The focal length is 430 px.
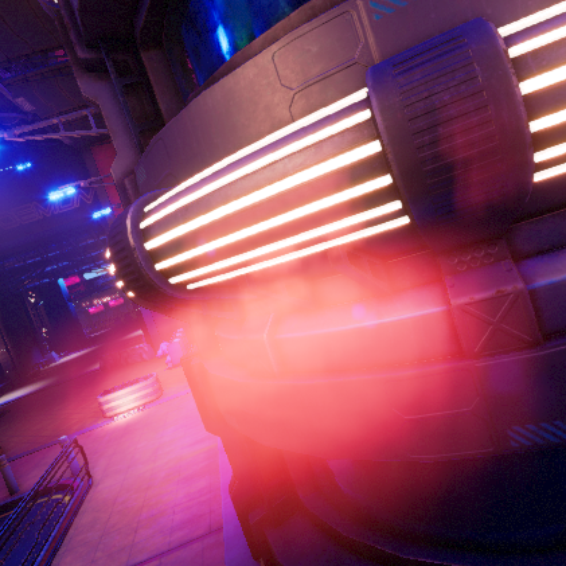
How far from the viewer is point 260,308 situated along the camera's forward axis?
3934mm

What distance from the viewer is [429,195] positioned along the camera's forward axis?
1.99 metres

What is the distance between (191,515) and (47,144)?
24332 millimetres

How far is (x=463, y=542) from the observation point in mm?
3880

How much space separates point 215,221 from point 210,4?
8.10 feet

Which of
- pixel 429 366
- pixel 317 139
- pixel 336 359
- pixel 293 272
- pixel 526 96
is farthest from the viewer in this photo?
pixel 336 359

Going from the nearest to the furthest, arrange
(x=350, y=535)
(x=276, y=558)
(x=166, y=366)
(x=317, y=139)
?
(x=317, y=139) < (x=350, y=535) < (x=276, y=558) < (x=166, y=366)

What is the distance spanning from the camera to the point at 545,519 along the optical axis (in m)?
3.58

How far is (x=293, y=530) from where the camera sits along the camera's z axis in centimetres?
528

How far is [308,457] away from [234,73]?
4.45 m

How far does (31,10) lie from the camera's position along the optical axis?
12078 mm

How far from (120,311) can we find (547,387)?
78.7 metres

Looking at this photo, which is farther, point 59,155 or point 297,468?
point 59,155

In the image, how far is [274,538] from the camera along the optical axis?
535 centimetres

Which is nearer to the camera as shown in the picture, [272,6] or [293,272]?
[293,272]

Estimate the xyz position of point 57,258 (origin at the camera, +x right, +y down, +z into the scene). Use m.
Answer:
(-16.12, -1.74, 30.28)

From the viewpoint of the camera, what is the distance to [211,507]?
306 inches

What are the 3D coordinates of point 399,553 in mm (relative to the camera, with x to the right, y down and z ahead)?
(1085, 2514, 4069)

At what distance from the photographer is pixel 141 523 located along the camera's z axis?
8000mm

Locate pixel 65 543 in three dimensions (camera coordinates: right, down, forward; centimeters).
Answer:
(-416, 497, 819)

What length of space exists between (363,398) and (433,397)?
494 millimetres

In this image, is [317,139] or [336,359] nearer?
[317,139]

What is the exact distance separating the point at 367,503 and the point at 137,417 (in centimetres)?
1197
